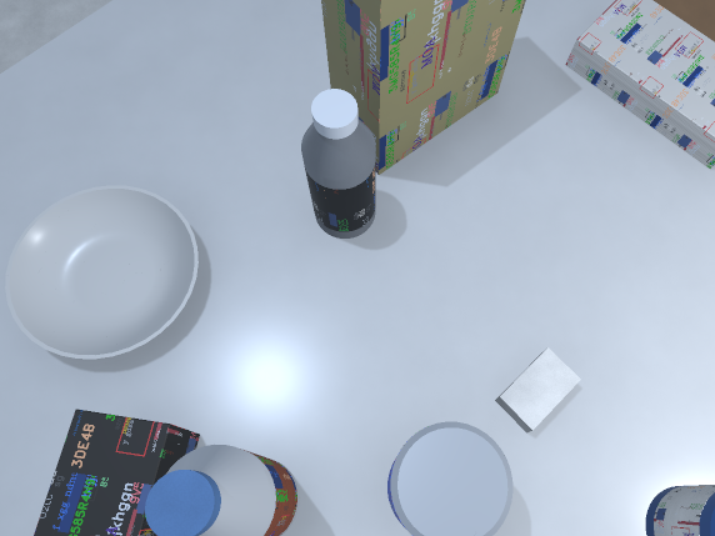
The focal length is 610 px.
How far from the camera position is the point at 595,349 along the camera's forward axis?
49.6 cm

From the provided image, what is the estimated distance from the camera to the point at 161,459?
409 mm

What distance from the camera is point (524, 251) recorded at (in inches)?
20.77

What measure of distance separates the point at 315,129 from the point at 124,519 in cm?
27.6

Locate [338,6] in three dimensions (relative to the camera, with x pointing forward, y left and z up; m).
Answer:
(0.415, 0.012, 0.174)

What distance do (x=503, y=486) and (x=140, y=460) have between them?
23.0 cm

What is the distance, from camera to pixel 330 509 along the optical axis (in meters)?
0.461

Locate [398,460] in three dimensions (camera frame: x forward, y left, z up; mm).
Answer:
(368, -25, -116)

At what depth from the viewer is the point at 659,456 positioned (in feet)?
1.523

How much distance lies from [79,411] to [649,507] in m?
0.415

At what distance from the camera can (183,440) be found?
445 millimetres

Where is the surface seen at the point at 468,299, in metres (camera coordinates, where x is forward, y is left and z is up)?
(0.514, -0.094, -0.026)

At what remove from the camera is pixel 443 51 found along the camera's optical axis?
45.5cm

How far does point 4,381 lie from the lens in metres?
0.502

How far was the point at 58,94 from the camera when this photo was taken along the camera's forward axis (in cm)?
59.4
